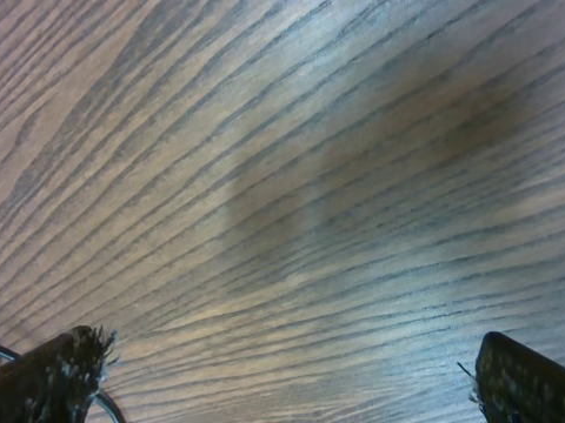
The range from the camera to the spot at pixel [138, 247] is 0.187 m.
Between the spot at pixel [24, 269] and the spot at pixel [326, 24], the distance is 0.207 m.
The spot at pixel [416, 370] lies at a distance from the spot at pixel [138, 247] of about 0.140 m.
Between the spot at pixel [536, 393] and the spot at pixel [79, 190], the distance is 0.190 m.
